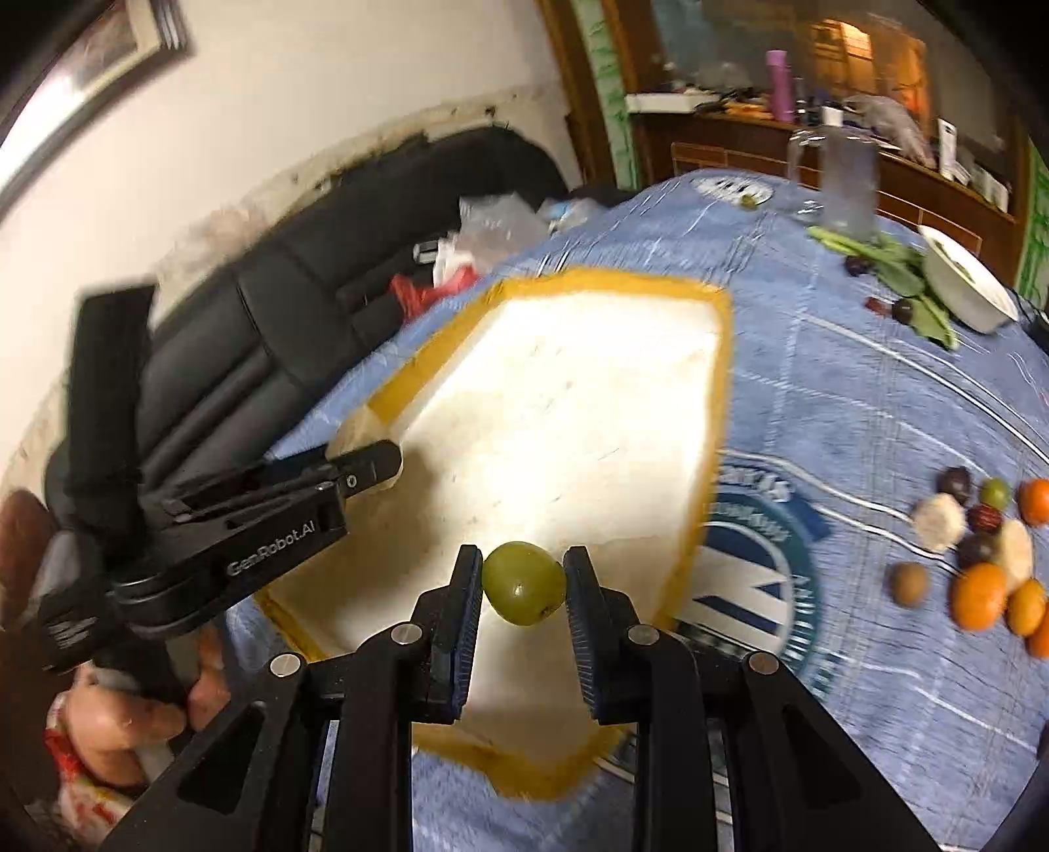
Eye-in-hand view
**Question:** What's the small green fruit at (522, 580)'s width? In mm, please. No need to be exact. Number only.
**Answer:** 24

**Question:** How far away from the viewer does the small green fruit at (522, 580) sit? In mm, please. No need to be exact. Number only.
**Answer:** 112

